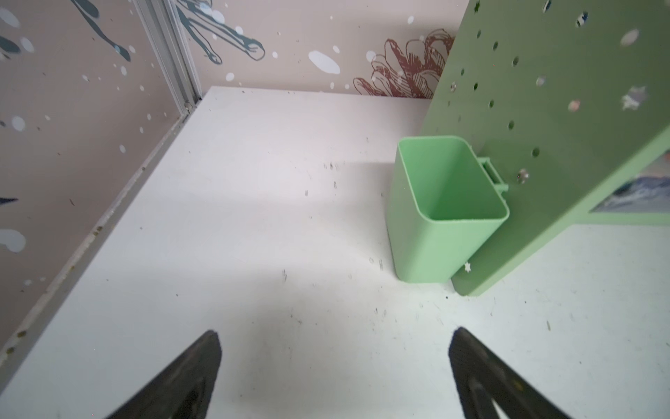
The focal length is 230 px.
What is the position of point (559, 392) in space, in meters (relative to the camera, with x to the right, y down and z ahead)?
(0.178, 0.139, 0.186)

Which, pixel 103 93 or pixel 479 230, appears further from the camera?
pixel 103 93

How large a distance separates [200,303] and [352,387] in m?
0.146

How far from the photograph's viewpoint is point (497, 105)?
0.597ft

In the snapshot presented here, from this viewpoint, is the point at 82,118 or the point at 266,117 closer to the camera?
the point at 82,118

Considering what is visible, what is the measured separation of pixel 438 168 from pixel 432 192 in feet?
0.089

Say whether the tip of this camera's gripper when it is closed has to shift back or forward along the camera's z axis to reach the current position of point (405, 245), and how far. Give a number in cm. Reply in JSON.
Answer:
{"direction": "forward", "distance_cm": 10.3}

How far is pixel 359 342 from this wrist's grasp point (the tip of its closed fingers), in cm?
12.2

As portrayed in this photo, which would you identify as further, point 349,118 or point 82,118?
point 349,118

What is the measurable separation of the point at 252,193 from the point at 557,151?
0.283 meters

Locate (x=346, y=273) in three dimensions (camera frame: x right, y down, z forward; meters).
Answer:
(0.013, 0.065, 0.237)

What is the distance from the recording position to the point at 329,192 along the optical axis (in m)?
0.306

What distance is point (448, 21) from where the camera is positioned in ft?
1.385

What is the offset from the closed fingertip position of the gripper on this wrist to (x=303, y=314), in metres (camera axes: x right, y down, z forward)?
(-0.027, 0.041, 0.116)

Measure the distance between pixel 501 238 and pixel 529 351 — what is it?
0.109 m

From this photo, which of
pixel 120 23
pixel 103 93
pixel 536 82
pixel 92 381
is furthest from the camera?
pixel 120 23

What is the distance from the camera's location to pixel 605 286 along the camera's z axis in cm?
24.6

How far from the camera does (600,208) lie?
126 millimetres

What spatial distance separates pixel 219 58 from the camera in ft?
1.471

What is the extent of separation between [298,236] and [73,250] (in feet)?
0.875

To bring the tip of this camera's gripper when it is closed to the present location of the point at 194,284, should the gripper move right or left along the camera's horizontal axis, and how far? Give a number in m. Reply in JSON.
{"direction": "left", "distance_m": 0.130}

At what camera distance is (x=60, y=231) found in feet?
0.861

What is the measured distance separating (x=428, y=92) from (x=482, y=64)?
333 mm

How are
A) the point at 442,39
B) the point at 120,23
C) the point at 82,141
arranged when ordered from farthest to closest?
the point at 442,39
the point at 120,23
the point at 82,141

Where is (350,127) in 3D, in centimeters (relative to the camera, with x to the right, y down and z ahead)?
(3.0, -12.4, 40.7)

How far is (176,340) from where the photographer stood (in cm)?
19.1

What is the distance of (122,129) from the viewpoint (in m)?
0.342
